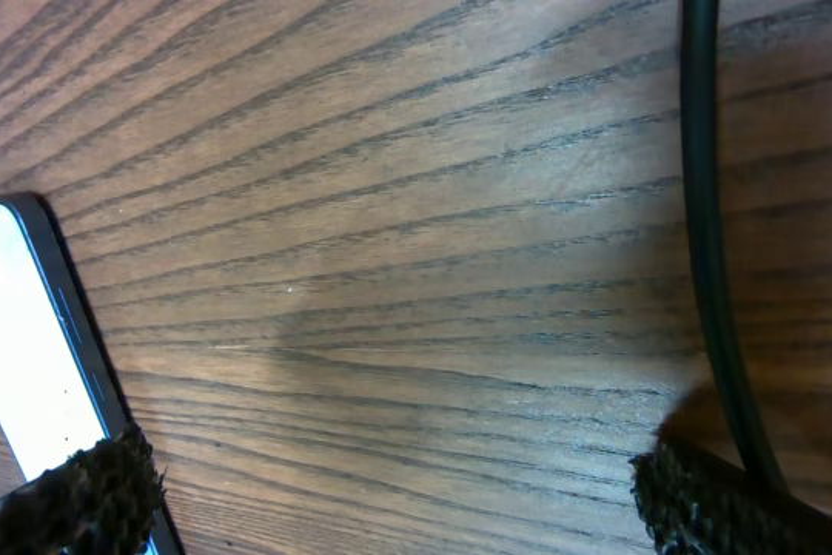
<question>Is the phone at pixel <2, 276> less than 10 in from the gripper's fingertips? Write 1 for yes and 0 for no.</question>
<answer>1</answer>
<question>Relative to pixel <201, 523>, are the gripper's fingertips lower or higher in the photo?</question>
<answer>higher</answer>
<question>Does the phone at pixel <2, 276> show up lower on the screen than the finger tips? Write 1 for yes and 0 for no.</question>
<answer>0</answer>
